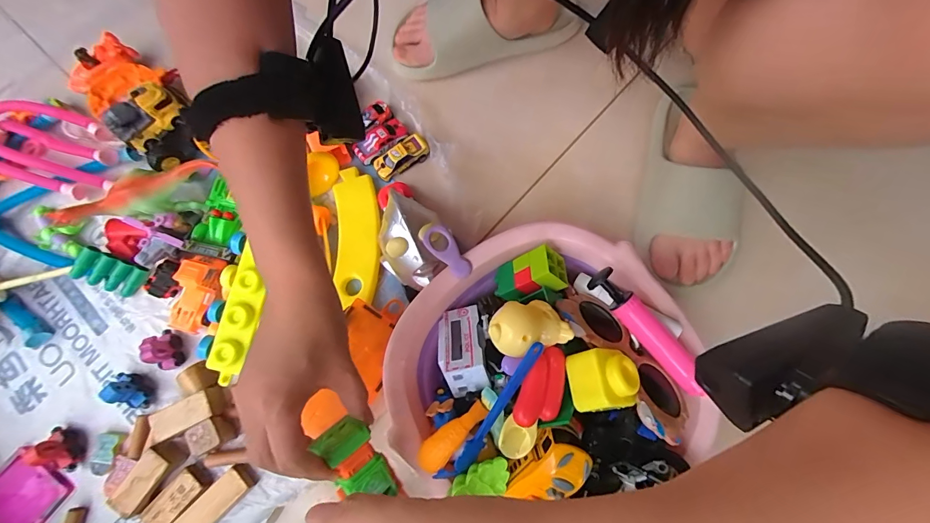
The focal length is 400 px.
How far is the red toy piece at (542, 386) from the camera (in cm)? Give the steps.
Edges: (557, 347), (528, 427)
Real size ≈ 6.8 cm
Size in the image = sqrt((557 - 528)^2 + (427 - 347)^2) = 85 px
Depth = focal length * real size / size in the image = 400 * 6.8 / 85 = 32.0 cm
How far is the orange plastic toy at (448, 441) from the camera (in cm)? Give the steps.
Edges: (420, 468), (483, 405)
Real size ≈ 7.1 cm
Size in the image = sqrt((483 - 420)^2 + (468 - 405)^2) = 89 px
Depth = focal length * real size / size in the image = 400 * 7.1 / 89 = 31.9 cm
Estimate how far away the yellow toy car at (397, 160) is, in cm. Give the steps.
Edges: (375, 172), (426, 141)
Real size ≈ 7.4 cm
Size in the image = sqrt((426 - 375)^2 + (172 - 141)^2) = 60 px
Depth = focal length * real size / size in the image = 400 * 7.4 / 60 = 49.3 cm
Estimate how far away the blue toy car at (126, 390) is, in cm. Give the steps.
Edges: (103, 386), (154, 396)
Real size ≈ 5.5 cm
Size in the image = sqrt((154 - 103)^2 + (396 - 386)^2) = 52 px
Depth = focal length * real size / size in the image = 400 * 5.5 / 52 = 42.3 cm
